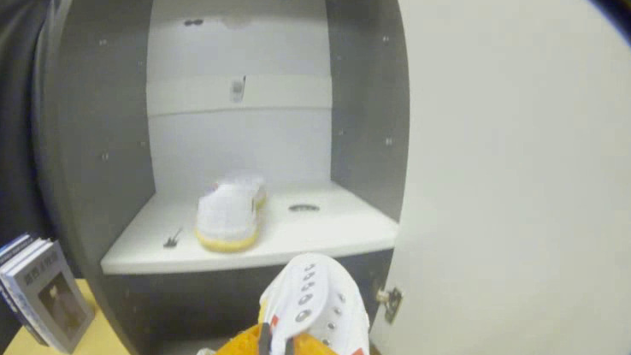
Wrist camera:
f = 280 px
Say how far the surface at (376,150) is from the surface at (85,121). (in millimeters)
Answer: 355 millimeters.
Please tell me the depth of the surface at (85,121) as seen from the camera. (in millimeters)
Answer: 210 millimeters.
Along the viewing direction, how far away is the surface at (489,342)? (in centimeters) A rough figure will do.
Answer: 17 centimeters.
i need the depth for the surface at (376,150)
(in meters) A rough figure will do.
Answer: 0.38 meters.
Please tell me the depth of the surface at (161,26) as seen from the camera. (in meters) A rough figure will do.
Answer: 0.40 meters.
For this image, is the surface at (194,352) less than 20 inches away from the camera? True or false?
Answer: True.
